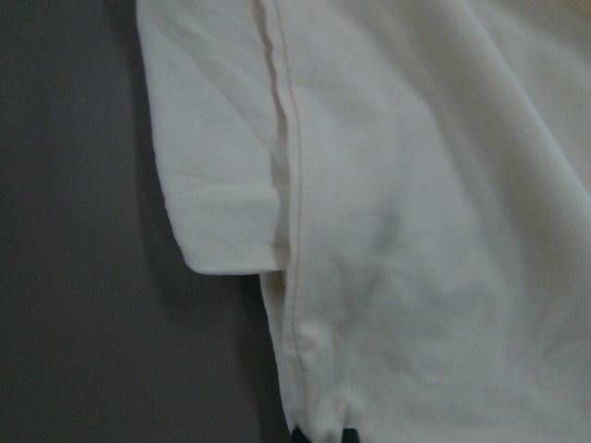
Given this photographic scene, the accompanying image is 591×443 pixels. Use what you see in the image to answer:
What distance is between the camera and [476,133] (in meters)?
0.164

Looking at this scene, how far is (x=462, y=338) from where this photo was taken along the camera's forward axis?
0.156 m

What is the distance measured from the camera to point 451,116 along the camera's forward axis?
0.536 ft

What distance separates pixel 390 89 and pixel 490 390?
0.118 meters

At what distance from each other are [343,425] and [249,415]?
0.114 feet

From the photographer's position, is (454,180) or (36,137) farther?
(454,180)

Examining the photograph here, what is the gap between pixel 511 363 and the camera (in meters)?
0.161

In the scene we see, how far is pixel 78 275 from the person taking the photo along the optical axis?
14.6cm

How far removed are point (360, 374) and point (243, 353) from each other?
0.042m

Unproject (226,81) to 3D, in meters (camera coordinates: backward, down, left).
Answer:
(-0.151, -0.050, 0.024)

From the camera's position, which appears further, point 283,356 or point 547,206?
point 547,206

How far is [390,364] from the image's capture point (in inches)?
5.90

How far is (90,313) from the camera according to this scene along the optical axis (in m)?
0.147

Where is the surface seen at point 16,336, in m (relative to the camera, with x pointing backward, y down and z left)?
(-0.143, 0.038, 0.094)

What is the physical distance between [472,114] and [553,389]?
11.0 centimetres

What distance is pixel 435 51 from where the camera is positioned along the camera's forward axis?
0.527 ft

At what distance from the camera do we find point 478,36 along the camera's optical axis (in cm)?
16.1

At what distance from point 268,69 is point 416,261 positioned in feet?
0.284

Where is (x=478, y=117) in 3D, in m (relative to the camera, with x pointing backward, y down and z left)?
(-0.163, -0.040, -0.069)

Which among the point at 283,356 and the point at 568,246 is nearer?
the point at 283,356

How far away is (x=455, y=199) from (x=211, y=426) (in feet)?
0.403
